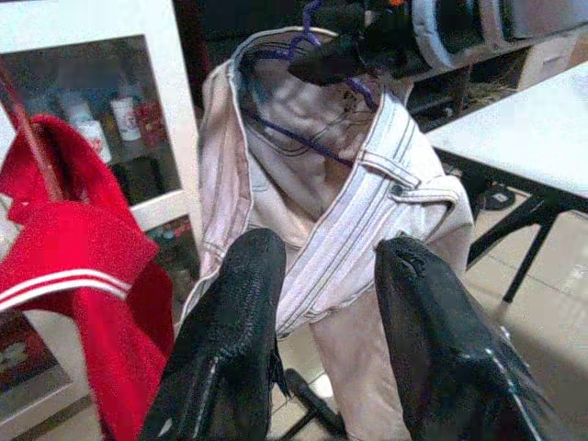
Prompt: i need the depth for the spot at (328, 421)
Response: 85.1 cm.

Prompt: Does the camera see the spot at (268, 356) at a greater distance than the spot at (170, 175)? Write 1 for yes and 0 for no.
Response: 0

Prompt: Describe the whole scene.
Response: A pale pair of trousers hangs in front of the camera, with black gripper fingers in the foreground and another dark mechanical part at the top right. A red garment with white stripes is on the left, in front of a white cabinet with glass panels. A white table with dark legs stands on a tiled floor to the right.

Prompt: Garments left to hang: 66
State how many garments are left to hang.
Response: There are 66 garments left to hang.

Prompt: I need the actual distance from the trousers at (367, 212) to the spot at (328, 421), not the on-screen one.
Response: 75.0 cm.

Prompt: From where the camera stands, is the trousers at (367, 212) or the spot at (495, 33) closer?
Response: The spot at (495, 33).

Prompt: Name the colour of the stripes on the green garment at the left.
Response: The garment at the left is red, not green, and its stripes are white.

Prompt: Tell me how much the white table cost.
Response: I can't tell its price from a photo.

